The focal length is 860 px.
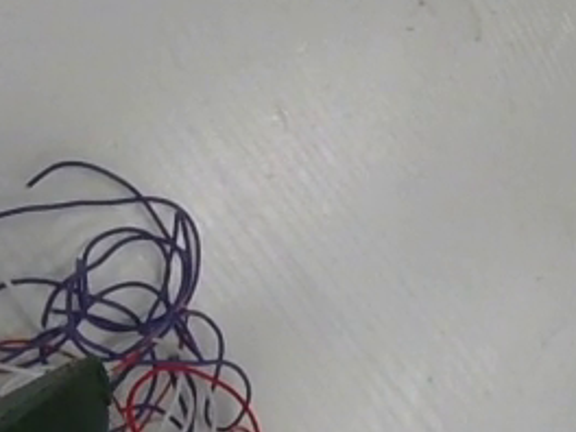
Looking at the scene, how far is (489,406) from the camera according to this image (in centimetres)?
35.9

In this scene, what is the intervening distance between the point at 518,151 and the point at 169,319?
0.165m

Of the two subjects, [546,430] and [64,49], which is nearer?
[64,49]

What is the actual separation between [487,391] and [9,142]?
0.704 ft

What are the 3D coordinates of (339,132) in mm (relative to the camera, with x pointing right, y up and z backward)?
(21, 33, -348)

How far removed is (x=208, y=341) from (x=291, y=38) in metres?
0.123

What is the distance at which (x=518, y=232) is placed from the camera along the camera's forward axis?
0.366 m

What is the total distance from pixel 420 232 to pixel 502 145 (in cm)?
5.5

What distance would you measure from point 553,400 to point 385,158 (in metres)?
0.131

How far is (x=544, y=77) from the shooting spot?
0.373m

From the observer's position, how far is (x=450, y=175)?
0.360 meters

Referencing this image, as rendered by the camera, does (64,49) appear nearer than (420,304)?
Yes

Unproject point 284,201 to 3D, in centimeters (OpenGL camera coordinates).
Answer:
(0.0, 0.5, -34.1)

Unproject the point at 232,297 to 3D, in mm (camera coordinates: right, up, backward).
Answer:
(-21, -32, -334)

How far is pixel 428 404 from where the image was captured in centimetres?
35.2

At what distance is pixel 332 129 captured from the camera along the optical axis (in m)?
0.348

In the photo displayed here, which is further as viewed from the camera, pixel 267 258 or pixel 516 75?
pixel 516 75

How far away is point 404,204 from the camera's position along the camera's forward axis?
35.4 centimetres

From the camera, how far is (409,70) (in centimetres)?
35.7

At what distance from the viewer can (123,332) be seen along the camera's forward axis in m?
0.322

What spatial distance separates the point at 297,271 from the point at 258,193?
0.113 ft
